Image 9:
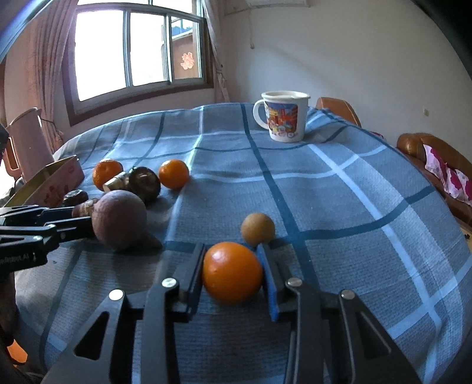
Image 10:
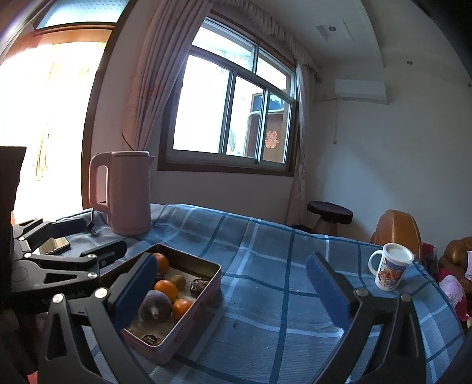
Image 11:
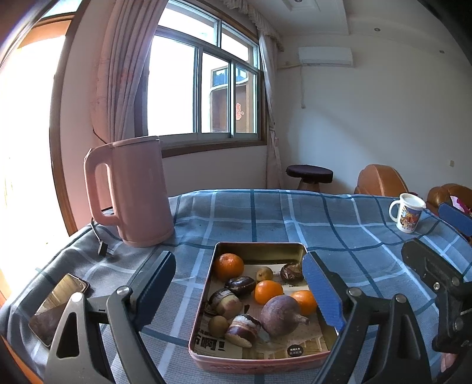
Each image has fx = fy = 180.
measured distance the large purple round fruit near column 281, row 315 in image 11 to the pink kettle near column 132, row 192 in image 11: 33 centimeters
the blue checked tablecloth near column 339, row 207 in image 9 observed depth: 17 centimeters
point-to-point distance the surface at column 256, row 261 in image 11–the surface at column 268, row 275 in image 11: 5 centimeters
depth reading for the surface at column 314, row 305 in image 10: 27 centimeters
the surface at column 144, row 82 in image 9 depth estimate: 132 centimeters
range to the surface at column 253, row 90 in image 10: 170 centimeters
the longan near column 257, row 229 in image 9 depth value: 13 centimeters
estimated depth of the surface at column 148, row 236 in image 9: 14 centimeters
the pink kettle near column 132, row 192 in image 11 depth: 32 centimeters
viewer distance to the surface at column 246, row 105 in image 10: 170 centimeters
